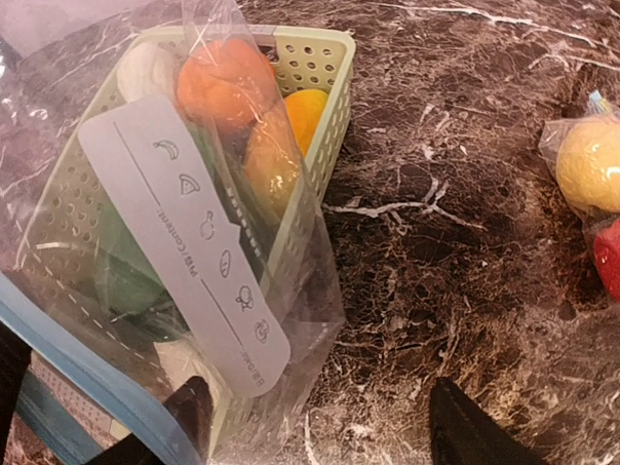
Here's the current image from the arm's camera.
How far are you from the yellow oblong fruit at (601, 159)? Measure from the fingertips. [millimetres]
My estimate: 230 millimeters.
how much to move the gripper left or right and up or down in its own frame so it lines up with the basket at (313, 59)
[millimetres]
You'd move 5 millimeters left and 90 millimeters up.
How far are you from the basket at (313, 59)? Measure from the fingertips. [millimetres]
My estimate: 230 millimeters.
